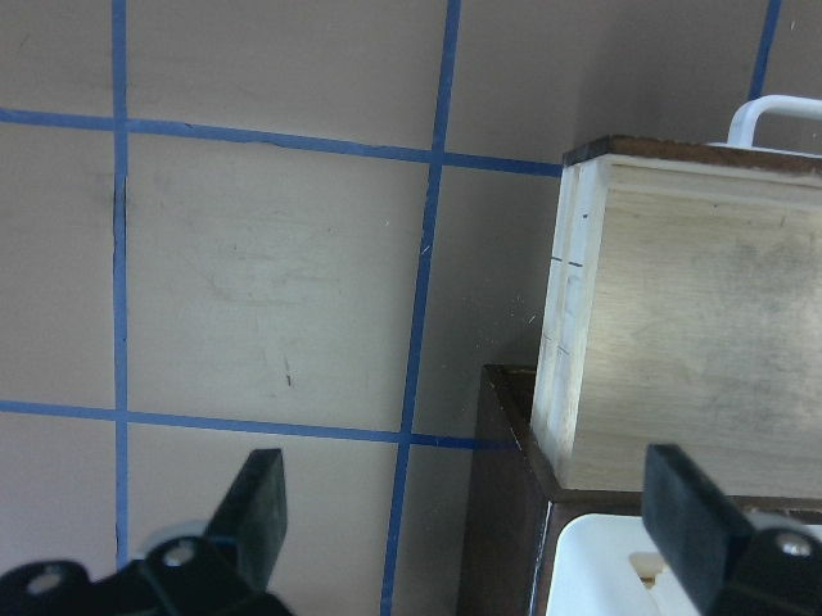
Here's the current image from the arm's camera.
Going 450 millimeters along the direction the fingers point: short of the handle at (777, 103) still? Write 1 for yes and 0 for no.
0
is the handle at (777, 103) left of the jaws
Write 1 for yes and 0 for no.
0
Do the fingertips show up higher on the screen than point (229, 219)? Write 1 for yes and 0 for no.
0
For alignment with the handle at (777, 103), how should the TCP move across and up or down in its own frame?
right 175 millimeters and up 111 millimeters
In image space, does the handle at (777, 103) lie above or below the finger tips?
above
